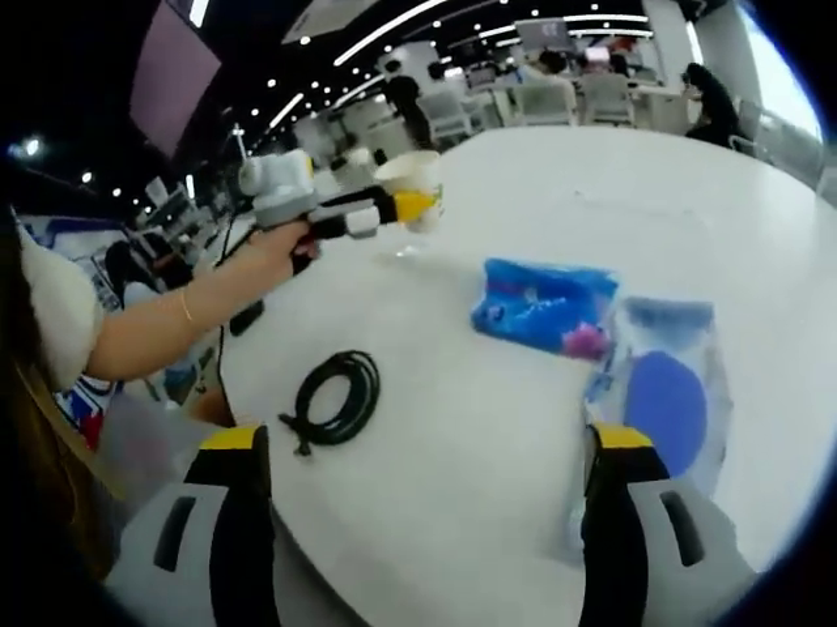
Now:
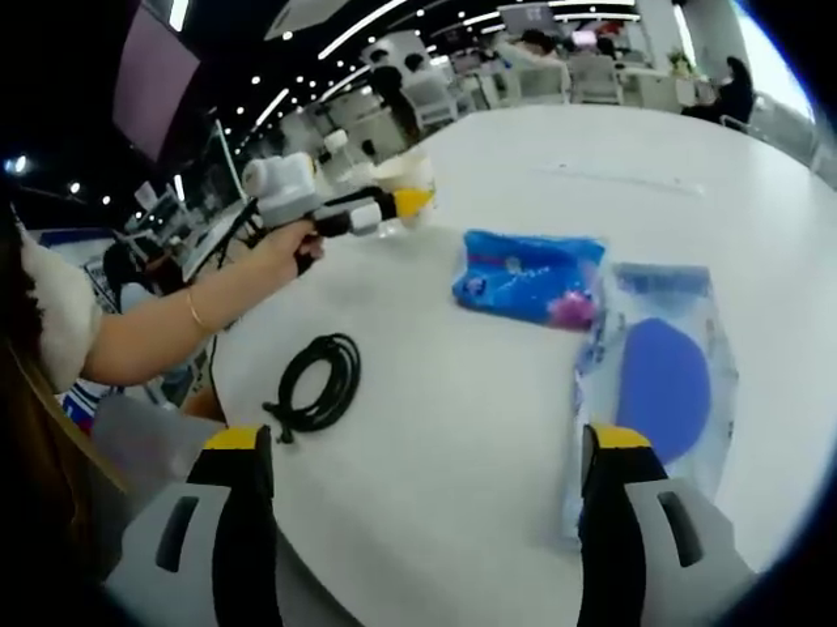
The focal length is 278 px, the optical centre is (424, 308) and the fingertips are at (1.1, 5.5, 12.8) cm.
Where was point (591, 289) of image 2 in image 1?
[603, 322]
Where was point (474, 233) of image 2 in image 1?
[493, 261]
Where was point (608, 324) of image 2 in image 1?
[617, 355]
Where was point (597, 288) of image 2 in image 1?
[608, 321]
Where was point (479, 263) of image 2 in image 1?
[498, 291]
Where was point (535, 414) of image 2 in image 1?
[546, 437]
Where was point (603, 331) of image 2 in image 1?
[612, 361]
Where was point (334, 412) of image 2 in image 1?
[352, 428]
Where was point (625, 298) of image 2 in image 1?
[634, 331]
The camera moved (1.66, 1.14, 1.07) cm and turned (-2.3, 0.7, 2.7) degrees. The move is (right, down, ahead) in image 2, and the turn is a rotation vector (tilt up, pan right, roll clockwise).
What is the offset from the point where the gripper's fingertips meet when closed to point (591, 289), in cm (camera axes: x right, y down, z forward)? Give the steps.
In image 1: (603, 322)
Lens distortion: too large to triangulate
Depth ≈ 18.4 cm
Right of the camera ≈ 12.7 cm
Down from the camera ≈ -1.4 cm
From the fingertips = (right, down, depth) - fingertips = (12.7, -1.4, 18.4) - (1.1, 5.5, 12.8) = (11.6, -6.9, 5.6) cm
Between the fingers? no
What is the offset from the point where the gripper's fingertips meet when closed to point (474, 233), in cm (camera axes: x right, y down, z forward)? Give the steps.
In image 1: (493, 261)
Lens distortion: too large to triangulate
Depth ≈ 24.7 cm
Right of the camera ≈ 4.6 cm
Down from the camera ≈ -6.9 cm
From the fingertips = (right, down, depth) - fingertips = (4.6, -6.9, 24.7) - (1.1, 5.5, 12.8) = (3.5, -12.4, 11.9) cm
Between the fingers? no
